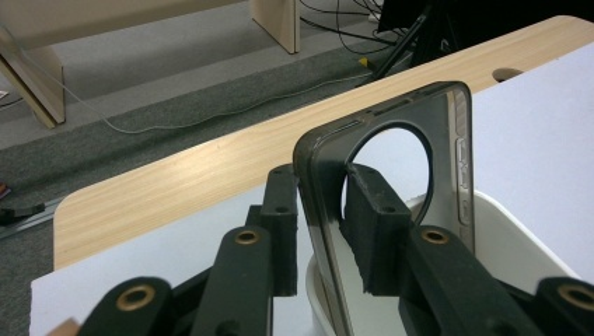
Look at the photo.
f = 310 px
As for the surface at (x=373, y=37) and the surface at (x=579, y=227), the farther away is the surface at (x=373, y=37).
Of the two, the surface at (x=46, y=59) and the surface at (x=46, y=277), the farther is the surface at (x=46, y=59).
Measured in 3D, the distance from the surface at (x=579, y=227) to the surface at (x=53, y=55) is 2.2 meters.
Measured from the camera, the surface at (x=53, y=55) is 1.6 meters away.
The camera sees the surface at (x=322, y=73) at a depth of 1.6 meters.
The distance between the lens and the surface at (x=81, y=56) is 1.8 meters.
